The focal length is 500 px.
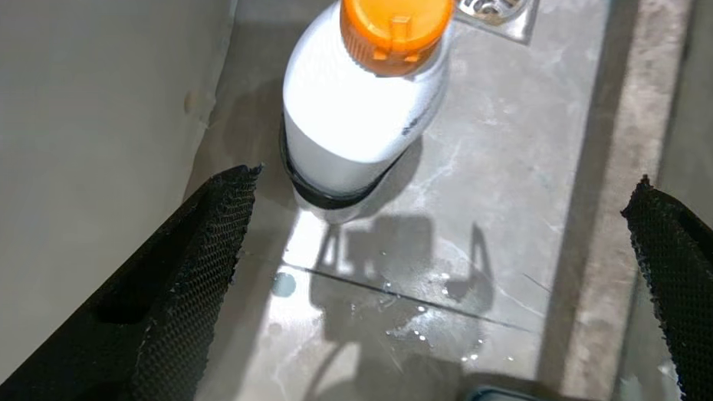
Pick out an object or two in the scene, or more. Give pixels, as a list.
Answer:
- cleaner (361, 108)

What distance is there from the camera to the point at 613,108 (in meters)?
0.37

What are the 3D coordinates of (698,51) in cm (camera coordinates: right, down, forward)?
(28.5, -12.4, 38.9)

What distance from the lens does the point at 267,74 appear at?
1.327 feet

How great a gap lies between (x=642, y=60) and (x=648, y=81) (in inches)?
0.71

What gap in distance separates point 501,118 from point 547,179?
0.213 feet

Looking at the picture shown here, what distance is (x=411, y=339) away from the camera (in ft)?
1.26

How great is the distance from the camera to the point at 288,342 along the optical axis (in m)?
0.38

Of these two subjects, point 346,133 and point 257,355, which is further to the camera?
point 257,355

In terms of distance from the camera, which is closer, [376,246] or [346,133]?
[346,133]

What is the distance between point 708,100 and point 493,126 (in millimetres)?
178

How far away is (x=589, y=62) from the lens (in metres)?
0.42

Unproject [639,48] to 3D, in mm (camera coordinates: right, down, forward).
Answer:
(220, -118, 367)

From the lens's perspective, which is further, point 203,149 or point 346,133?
point 203,149

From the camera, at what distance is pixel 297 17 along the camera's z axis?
1.354 feet

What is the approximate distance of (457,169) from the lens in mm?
407

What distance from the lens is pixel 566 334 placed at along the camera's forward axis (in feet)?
1.17

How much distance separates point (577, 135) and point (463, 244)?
140 millimetres
